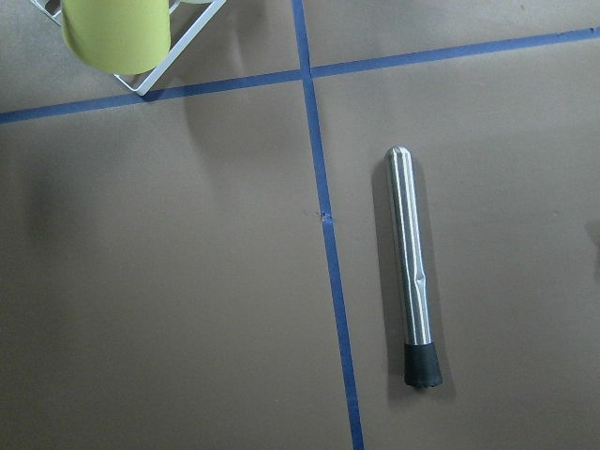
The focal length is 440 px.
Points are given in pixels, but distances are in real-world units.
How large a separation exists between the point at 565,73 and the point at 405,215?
200mm

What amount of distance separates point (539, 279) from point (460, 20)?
0.811 ft

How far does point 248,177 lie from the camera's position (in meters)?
0.399

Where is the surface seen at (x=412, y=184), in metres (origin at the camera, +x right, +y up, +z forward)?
(0.098, 0.038, 0.382)

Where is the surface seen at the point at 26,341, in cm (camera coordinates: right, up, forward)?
(-25.1, -10.5, 39.8)

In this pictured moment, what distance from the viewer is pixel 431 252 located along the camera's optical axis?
395 millimetres

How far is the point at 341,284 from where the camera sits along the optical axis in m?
0.395

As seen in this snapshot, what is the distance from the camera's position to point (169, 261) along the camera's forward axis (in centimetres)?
39.8

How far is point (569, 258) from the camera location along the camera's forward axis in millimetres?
392

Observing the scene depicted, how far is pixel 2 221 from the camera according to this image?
402 millimetres

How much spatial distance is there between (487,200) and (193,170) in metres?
0.268

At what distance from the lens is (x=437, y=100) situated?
1.306 ft

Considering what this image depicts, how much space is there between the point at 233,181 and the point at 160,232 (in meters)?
0.082

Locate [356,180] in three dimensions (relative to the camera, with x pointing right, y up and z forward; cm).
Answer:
(5.1, 4.3, 39.8)

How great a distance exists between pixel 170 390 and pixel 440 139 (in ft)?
1.099

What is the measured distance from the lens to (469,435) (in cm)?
38.9

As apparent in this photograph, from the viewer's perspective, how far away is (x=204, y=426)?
0.394m

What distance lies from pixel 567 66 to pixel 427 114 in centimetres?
13.6
